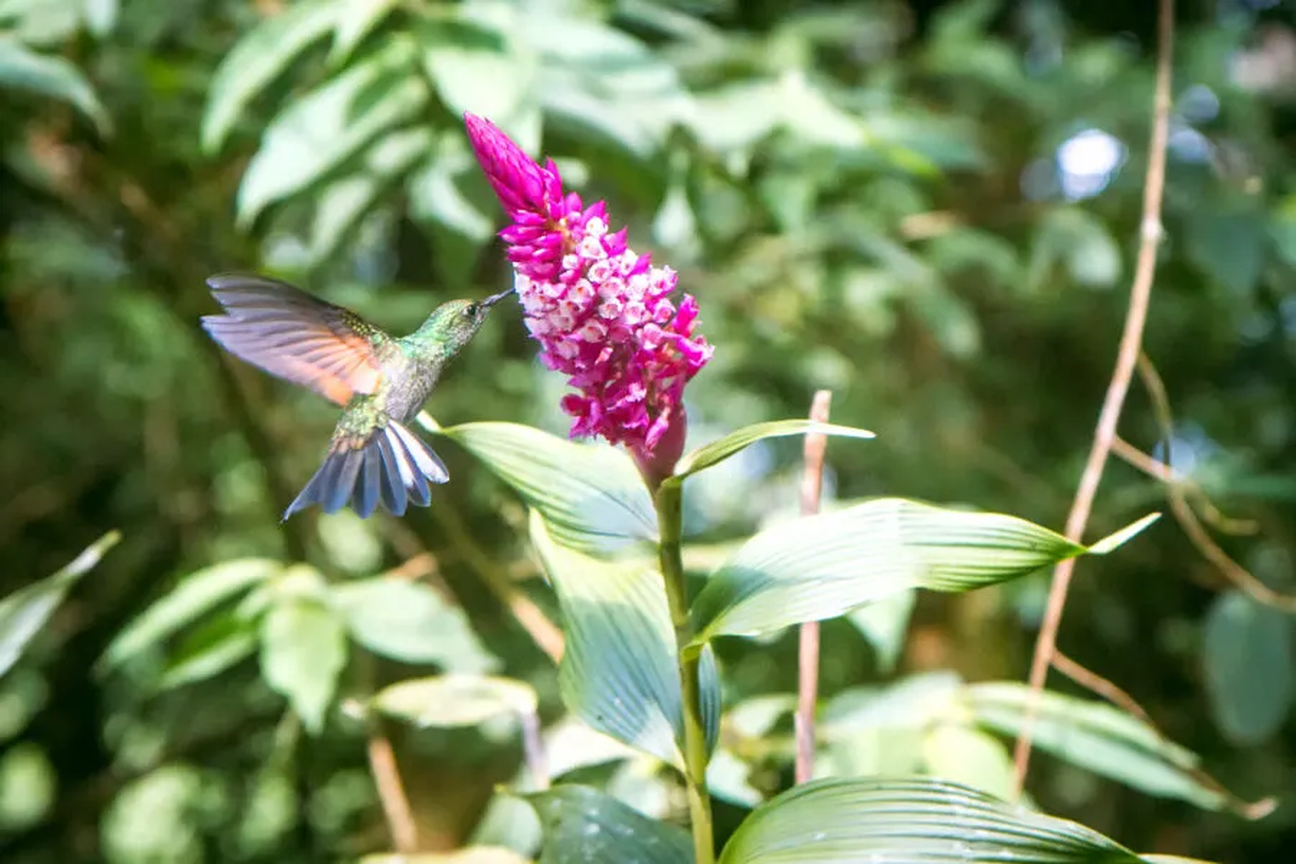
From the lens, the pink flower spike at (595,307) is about 44cm away.
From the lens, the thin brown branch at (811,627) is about 57cm away.
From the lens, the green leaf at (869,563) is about 47cm away.
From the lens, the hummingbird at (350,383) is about 48cm away.
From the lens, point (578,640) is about 51cm away.
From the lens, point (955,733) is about 65cm away.
